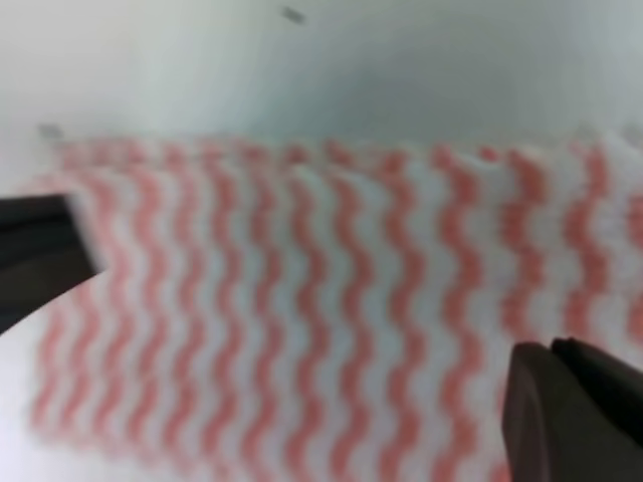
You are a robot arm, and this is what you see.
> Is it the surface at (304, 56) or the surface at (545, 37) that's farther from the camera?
The surface at (304, 56)
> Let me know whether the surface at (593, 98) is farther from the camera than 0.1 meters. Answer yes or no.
Yes
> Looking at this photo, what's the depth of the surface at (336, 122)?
Roughly 0.169 meters
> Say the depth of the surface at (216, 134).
Roughly 0.184 meters
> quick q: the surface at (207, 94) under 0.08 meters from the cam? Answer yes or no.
No
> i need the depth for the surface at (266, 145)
Roughly 0.176 meters
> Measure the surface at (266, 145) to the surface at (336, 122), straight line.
Roughly 0.022 meters
